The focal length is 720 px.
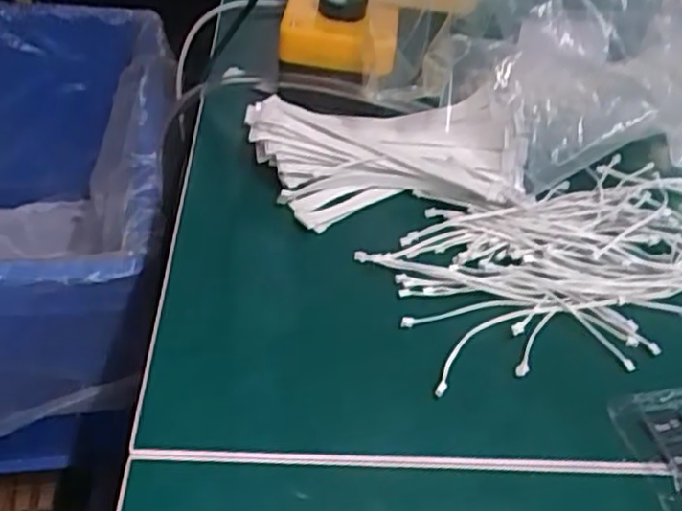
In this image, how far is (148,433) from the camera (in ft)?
0.919

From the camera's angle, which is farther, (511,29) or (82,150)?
(82,150)

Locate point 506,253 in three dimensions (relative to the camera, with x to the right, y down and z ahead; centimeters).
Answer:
(8.6, -0.1, 37.4)

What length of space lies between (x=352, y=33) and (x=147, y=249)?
9.20 inches

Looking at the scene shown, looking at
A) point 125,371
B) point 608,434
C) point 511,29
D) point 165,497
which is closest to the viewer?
point 165,497

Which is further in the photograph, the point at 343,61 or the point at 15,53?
the point at 15,53

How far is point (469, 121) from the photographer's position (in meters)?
0.426

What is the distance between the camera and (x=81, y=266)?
527mm

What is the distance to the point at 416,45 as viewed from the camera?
44.3 centimetres

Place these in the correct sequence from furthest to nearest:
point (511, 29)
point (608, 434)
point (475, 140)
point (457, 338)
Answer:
point (511, 29) → point (475, 140) → point (457, 338) → point (608, 434)

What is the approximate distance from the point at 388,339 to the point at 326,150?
118 mm

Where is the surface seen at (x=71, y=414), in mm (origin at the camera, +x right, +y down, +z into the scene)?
(-228, 135, 611)

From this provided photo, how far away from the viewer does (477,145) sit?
1.365 ft

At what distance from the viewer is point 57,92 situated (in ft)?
2.791

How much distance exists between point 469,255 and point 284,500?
0.524ft

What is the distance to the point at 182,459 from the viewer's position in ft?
0.903

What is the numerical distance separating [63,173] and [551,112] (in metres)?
0.695

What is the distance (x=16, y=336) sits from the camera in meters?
0.554

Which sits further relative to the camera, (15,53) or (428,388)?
(15,53)

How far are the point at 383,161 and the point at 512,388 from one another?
0.151 m

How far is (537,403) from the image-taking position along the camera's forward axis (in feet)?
1.022

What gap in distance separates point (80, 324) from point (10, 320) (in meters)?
0.050

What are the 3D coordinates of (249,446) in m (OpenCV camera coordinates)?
(-0.036, 0.075, 0.283)
